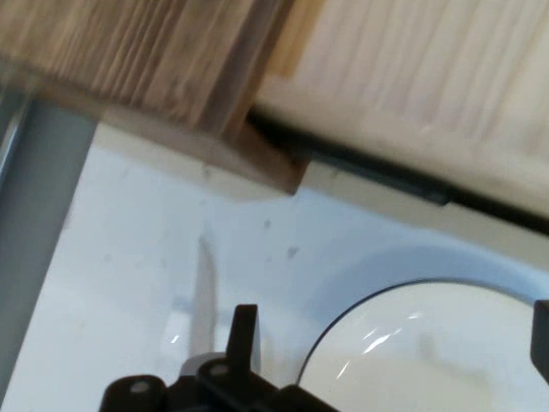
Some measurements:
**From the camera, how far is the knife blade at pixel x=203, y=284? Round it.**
Estimated at 44 cm.

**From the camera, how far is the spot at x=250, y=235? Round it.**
Estimated at 43 cm.

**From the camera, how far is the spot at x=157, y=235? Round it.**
Estimated at 46 cm.

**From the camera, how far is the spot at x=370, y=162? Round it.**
Estimated at 35 cm.

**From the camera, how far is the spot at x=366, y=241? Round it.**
Estimated at 41 cm.

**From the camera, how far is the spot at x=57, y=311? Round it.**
Estimated at 47 cm.

